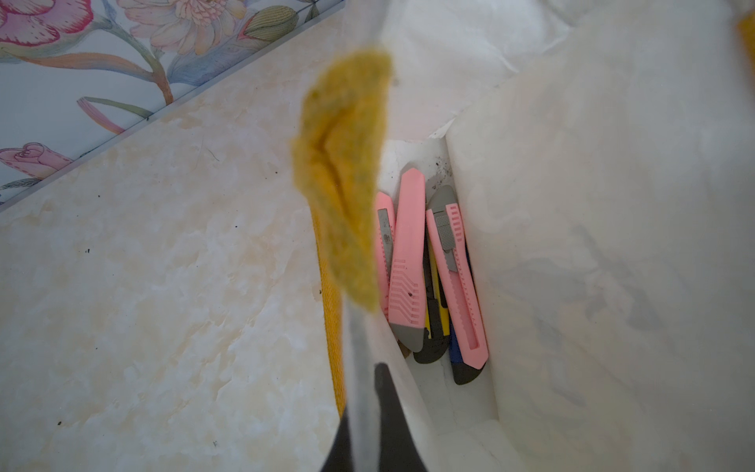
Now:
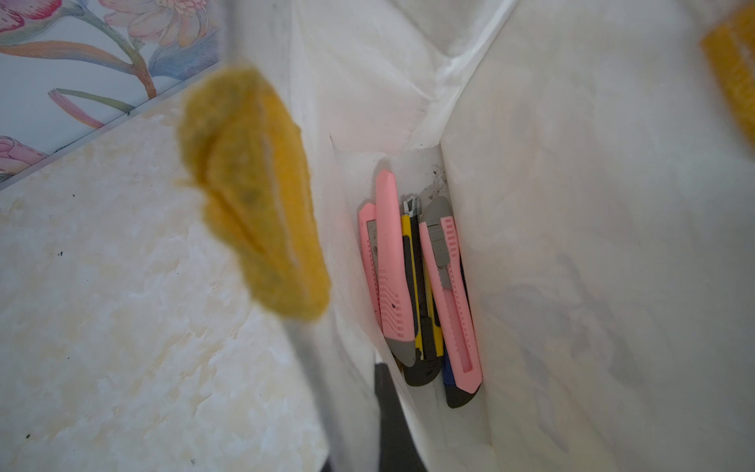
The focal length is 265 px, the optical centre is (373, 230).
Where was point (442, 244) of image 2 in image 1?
[446, 228]
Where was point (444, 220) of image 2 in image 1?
[449, 206]
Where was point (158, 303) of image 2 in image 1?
[179, 294]
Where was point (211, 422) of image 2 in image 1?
[231, 405]
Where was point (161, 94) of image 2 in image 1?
[177, 99]
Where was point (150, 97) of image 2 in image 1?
[167, 103]
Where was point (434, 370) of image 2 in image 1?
[441, 348]
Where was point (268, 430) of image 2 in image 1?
[285, 412]
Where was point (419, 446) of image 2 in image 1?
[430, 421]
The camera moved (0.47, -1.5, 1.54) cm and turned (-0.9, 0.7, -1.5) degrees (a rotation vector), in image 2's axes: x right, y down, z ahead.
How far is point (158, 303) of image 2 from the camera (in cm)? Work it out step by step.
Match in image 1: (179, 294)
Lens distortion: small
Without the rotation = (179, 294) rotated by (0.9, -0.7, 1.5) degrees = (173, 285)
Parallax in y = 285 - 303 = -18 px
Pixels from centre = 285 - 230 = 55 px
Depth = (focal length * move down - pixels from centre * move ahead) / parallax = (265 * (-1.5) - 55 * 1.54) / (-18) = (-397.5 - 84.7) / (-18) = -482.2 / (-18) = 26.8 cm
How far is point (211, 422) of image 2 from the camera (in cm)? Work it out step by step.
Match in image 1: (231, 405)
Lens distortion: small, but non-square pixels can throw off triangulation
Depth ≈ 26.1 cm
